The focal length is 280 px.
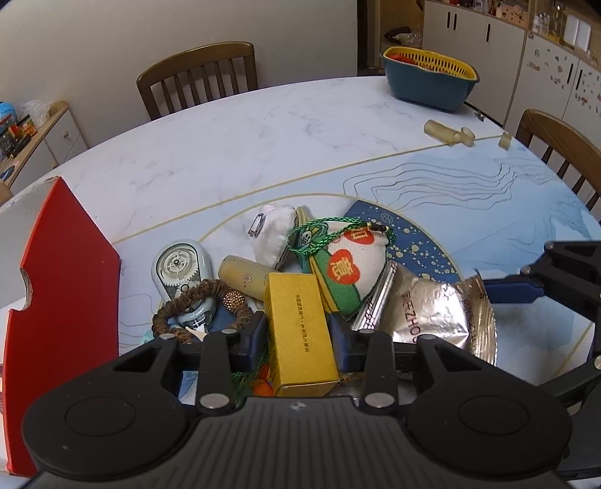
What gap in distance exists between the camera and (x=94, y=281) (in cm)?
17.9

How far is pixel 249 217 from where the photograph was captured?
25.8cm

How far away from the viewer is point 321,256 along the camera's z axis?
18.0 centimetres

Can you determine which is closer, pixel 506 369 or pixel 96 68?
pixel 506 369

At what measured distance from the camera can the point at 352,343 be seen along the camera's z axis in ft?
0.342

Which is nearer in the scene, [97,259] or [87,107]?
[97,259]

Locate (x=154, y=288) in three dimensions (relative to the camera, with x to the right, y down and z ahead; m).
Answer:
(-0.121, 0.032, 0.217)

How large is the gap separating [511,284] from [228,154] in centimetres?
32.5

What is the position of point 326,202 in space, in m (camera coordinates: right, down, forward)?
(0.028, -0.046, 0.263)

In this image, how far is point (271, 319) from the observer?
0.147 m

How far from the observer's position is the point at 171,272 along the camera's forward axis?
20.9cm

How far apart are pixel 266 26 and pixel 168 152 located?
89.2cm

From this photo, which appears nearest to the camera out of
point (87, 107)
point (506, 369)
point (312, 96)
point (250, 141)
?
point (506, 369)

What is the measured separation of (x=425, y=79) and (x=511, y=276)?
0.348 metres

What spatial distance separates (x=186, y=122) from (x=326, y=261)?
14.80 inches

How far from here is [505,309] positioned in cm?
17.8

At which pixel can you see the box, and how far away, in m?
[299, 331], 0.142 m

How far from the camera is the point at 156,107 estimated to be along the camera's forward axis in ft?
2.775
